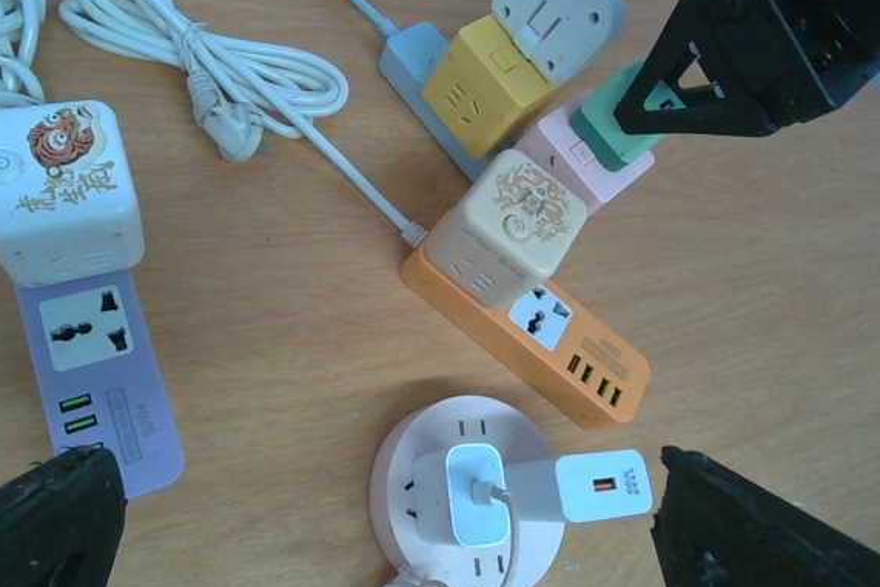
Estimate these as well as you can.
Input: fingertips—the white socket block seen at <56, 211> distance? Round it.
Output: Looks like 19 centimeters.
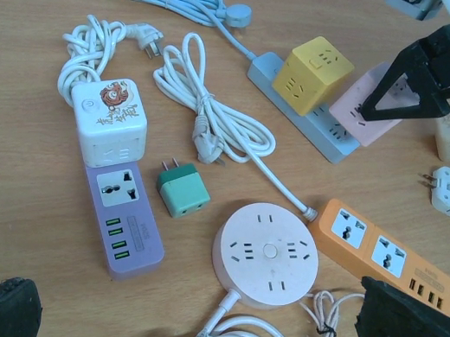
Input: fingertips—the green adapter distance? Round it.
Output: Looks like 24 centimeters.
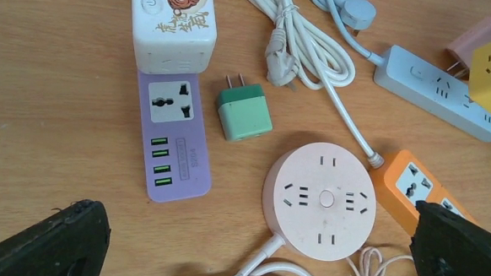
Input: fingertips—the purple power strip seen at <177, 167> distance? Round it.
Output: Looks like 17 centimeters.
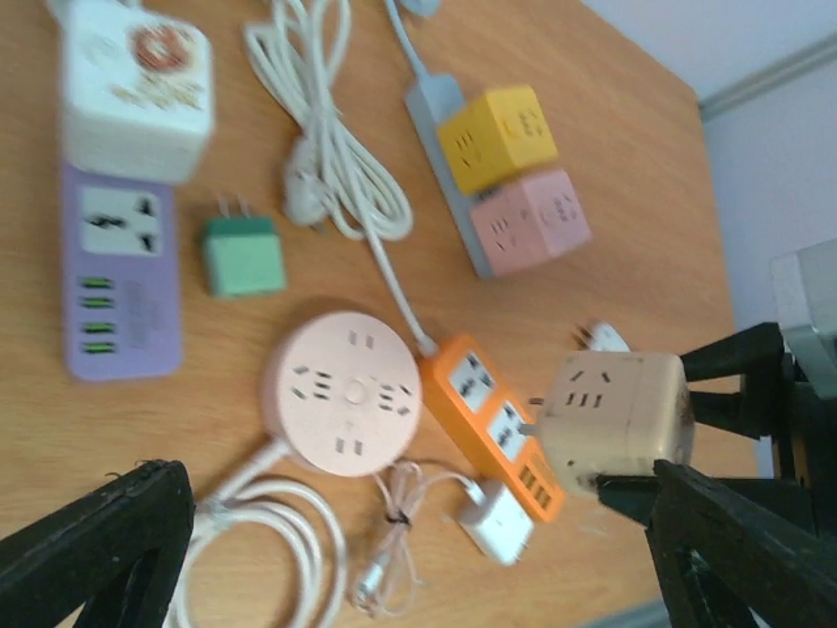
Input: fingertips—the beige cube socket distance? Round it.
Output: Looks like 15 centimeters.
